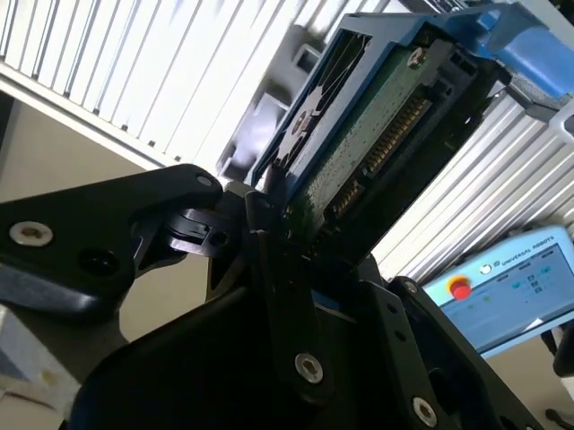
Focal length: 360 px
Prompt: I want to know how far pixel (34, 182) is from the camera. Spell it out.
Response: One hundred forty-six centimetres

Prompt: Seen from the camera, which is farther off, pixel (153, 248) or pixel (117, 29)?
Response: Pixel (117, 29)

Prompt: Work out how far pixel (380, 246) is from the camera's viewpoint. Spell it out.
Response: Fifty-seven centimetres

